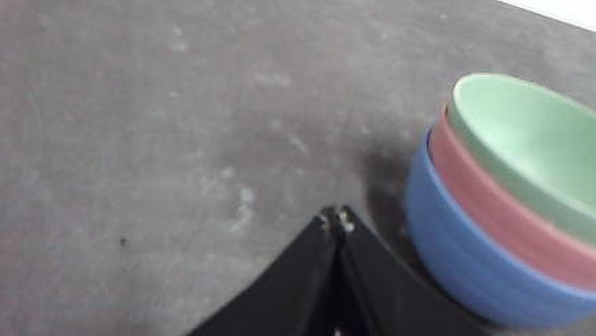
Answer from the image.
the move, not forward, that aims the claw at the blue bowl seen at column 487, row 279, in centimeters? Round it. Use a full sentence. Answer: For the TCP to aim directly at the blue bowl seen at column 487, row 279, the required in-plane correction is 8 cm right and 13 cm down.
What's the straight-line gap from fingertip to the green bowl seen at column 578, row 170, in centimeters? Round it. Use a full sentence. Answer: Distance from the claw tips to the green bowl seen at column 578, row 170 is estimated at 34 cm.
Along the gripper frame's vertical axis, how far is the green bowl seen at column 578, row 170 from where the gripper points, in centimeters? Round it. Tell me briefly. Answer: Move the gripper 12 cm down.
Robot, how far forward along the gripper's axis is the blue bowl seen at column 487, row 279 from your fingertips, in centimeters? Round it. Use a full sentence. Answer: Looking down the gripper's axis, the fingertips are behind the blue bowl seen at column 487, row 279 by 16 cm.
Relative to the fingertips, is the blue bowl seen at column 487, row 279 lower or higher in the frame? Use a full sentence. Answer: In the frame, the blue bowl seen at column 487, row 279 appears lower than the fingertips.
